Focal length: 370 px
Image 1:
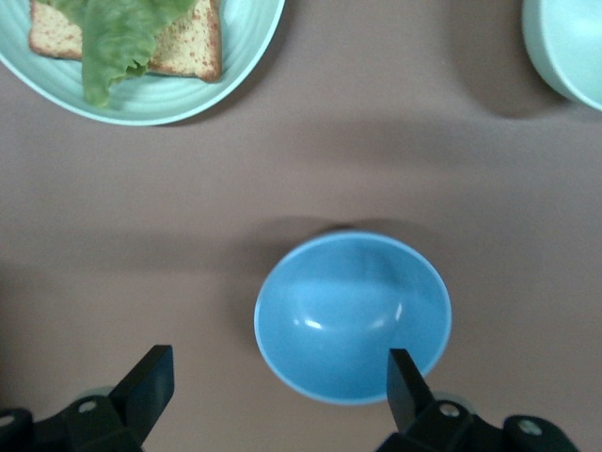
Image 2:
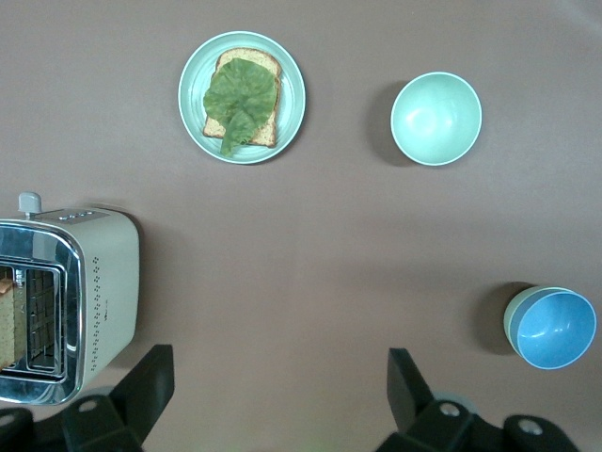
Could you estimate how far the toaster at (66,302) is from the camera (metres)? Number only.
0.467
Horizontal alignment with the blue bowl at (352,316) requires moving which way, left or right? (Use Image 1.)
right
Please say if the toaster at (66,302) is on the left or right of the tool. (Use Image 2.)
left
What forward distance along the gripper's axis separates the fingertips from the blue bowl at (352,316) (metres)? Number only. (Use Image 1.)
0.138
